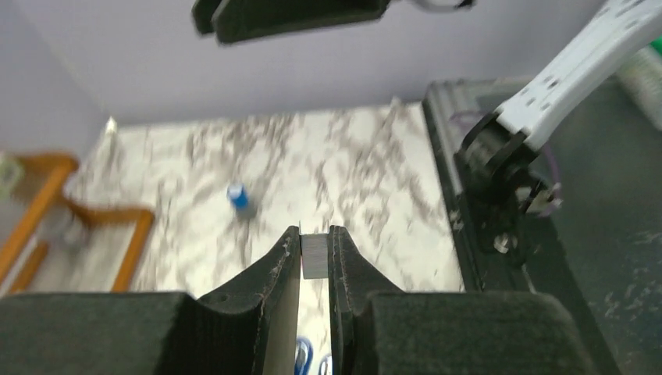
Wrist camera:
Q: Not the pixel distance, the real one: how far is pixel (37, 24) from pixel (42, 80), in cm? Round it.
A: 10
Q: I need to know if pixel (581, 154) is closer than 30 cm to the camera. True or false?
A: false
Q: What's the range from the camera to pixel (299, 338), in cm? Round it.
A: 44
